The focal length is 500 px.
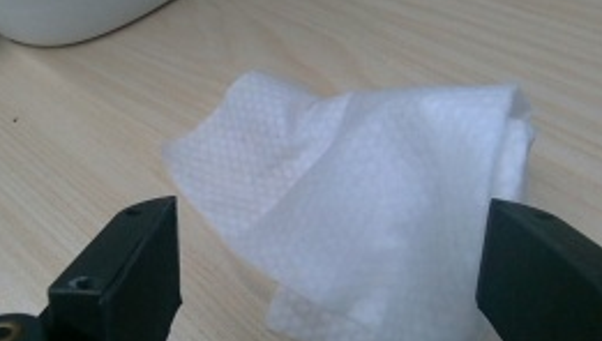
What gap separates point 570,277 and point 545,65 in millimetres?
135

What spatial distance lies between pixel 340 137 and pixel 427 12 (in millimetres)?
82

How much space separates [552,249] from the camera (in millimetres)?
77

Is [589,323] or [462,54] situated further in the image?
[462,54]

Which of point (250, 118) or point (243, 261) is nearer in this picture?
point (243, 261)

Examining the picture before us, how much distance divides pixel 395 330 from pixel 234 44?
0.135 m

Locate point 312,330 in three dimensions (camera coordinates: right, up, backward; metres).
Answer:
(0.003, -0.045, -0.138)

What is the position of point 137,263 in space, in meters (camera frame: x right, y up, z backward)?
(-0.025, -0.014, -0.075)

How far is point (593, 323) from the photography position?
67mm

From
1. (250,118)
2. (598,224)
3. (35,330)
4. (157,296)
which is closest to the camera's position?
(35,330)

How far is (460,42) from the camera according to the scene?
0.196 m

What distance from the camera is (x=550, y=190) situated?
156 millimetres

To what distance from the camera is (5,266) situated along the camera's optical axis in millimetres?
159

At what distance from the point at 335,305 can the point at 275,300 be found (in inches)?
0.68

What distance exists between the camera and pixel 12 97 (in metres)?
0.205

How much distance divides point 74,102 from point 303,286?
0.123 metres

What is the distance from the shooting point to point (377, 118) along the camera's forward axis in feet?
0.478

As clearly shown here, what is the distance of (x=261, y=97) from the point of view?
0.181 metres

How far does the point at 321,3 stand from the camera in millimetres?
218

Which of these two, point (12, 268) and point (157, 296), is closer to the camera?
point (157, 296)

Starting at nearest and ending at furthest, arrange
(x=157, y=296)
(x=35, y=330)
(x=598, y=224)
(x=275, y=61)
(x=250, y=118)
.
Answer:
(x=35, y=330)
(x=157, y=296)
(x=598, y=224)
(x=250, y=118)
(x=275, y=61)

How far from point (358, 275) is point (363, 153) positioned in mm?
35

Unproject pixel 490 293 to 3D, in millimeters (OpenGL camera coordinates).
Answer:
(36, -24, -96)
